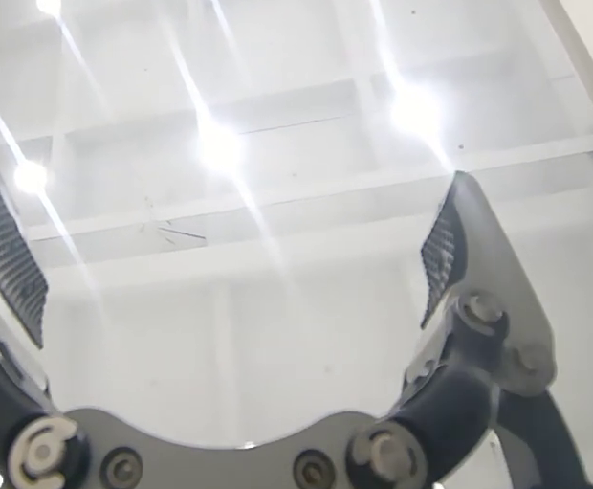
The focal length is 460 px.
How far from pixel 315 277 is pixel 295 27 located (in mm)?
3634

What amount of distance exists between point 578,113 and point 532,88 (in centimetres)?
62.2

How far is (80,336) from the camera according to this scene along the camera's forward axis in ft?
19.21

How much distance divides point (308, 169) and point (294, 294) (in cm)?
171.6

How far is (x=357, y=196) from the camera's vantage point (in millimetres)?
6149

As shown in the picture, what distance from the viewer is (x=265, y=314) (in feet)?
18.26

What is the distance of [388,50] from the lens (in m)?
6.27

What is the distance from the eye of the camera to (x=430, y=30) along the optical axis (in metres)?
6.31

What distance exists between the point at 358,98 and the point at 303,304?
2.89m

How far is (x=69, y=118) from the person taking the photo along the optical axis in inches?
248.03

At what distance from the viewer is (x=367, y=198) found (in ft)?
20.19

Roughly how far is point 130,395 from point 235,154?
3.38 m

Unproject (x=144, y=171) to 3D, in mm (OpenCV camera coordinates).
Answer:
(-2154, -1008, 6330)

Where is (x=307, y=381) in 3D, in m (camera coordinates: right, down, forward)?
(0.099, 1.476, 5.463)

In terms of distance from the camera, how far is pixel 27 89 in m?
6.36

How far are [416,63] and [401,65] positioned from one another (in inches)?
7.77

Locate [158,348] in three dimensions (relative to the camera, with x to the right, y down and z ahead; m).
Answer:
(-1.703, 1.305, 5.804)

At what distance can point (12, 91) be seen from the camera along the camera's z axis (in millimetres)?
6347
